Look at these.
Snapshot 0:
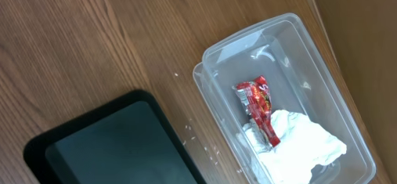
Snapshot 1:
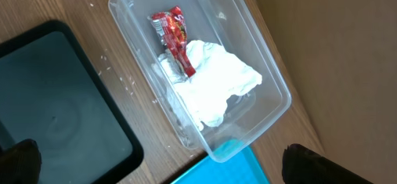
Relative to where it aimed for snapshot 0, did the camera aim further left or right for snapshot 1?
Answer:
right
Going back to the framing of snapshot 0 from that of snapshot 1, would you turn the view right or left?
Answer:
left
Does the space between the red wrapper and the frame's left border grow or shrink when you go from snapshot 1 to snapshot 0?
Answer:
grow
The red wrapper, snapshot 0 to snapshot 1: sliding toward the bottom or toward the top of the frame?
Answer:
toward the top
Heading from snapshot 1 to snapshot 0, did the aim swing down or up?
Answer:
up
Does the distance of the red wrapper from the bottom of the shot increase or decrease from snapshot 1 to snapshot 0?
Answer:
decrease
